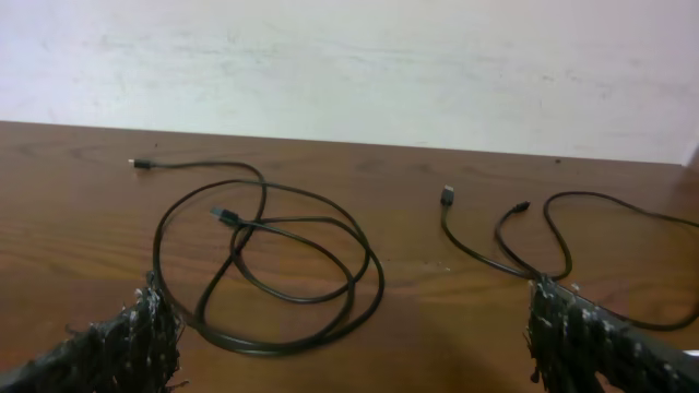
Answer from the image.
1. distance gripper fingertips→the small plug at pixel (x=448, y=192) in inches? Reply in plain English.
15.8 in in a straight line.
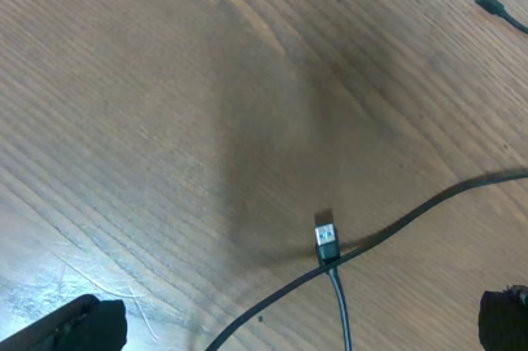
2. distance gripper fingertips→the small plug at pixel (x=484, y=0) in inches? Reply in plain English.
13.6 in in a straight line.
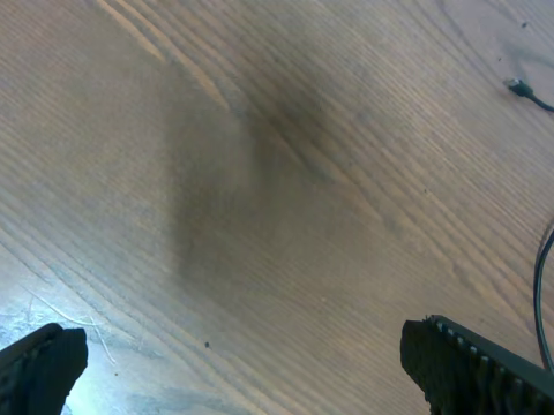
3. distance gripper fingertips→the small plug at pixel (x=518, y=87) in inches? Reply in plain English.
17.0 in in a straight line.
